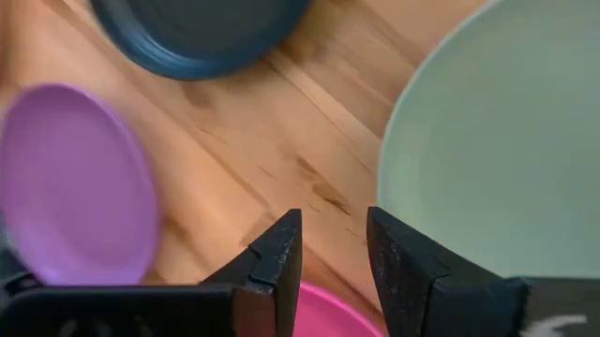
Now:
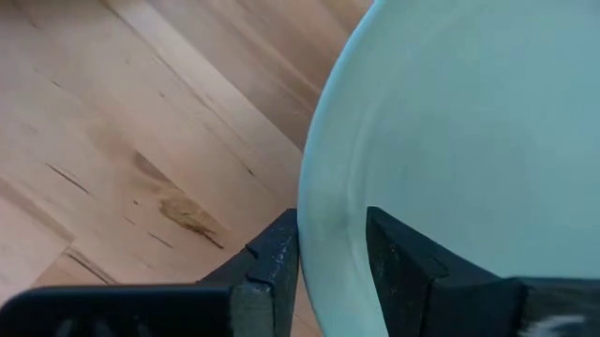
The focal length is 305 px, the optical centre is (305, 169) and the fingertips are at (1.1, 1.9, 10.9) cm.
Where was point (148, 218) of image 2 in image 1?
[307, 195]
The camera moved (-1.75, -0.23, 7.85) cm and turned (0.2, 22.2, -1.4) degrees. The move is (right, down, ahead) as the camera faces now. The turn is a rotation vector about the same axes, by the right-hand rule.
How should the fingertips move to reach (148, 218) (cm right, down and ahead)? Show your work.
In image 1: (307, 195)
Lens distortion: small
Corrected for the turn = (307, 195) rotated by (-0.2, -22.2, 1.4) degrees = (182, 197)
Disparity in x = 182 − 148 = 34 px
Pixels from centre = 182 − 305 = -123 px
Depth = (focal length × move right − pixels from centre × move ahead) ÷ disparity = (305 × (-1.75) − (-123) × 7.85) ÷ 34 = (-533.75 − (-965.55)) ÷ 34 = 431.8 ÷ 34 = 12.7 cm
Right of the camera = (x − centre x) × depth ÷ focal length = (148 − 305) × 12.7 ÷ 305 = -6.5 cm
Down from the camera = (y − centre y) × depth ÷ focal length = (218 − 169) × 12.7 ÷ 305 = 2.0 cm
From the fingertips = (right, down, depth) − fingertips = (-6.5, 2.0, 12.7) − (1.1, 1.9, 10.9) = (-7.6, 0.1, 1.8) cm
Is that point where the fingertips would close? no
